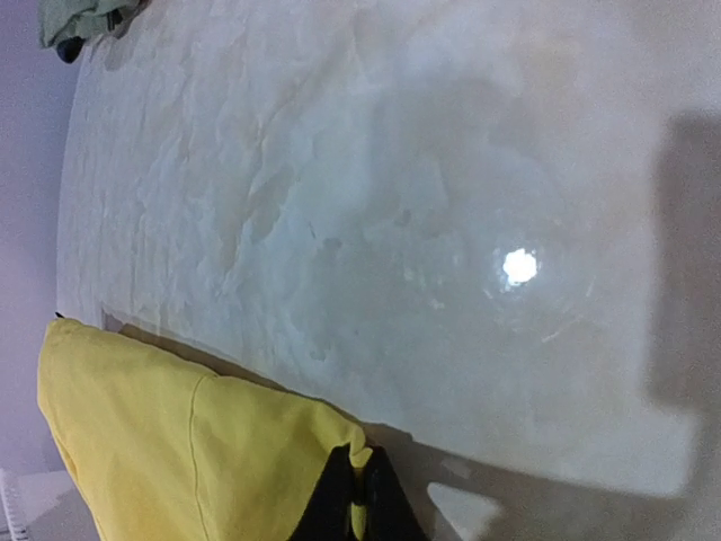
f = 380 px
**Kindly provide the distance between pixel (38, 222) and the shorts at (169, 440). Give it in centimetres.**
51.9

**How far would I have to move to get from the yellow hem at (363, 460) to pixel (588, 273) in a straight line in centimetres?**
6.6

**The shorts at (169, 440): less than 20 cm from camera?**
yes

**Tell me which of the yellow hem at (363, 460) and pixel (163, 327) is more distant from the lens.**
pixel (163, 327)

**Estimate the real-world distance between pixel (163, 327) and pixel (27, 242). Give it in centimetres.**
45.9

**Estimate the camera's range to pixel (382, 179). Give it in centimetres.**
9.4

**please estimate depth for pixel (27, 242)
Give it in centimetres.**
41.9

